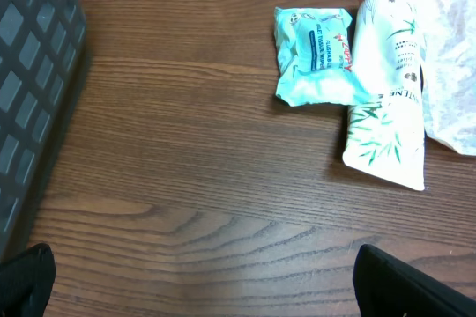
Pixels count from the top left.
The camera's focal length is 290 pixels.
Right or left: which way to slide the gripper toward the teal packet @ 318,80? Right
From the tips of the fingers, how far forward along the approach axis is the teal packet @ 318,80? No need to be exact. 0.18 m
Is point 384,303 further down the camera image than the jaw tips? Yes
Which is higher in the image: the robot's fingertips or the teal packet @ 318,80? The teal packet @ 318,80
